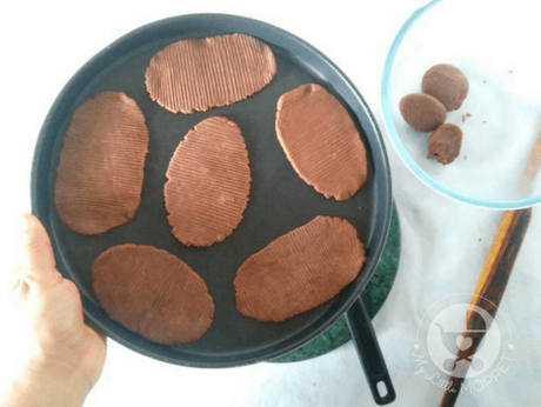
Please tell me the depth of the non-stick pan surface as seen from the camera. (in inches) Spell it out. Twenty-three inches.
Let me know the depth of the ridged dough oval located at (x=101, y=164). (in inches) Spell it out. Twenty-two inches.
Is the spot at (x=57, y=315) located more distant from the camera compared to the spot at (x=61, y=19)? No.
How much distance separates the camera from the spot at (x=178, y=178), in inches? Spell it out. Twenty-two inches.
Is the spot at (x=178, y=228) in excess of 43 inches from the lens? No.
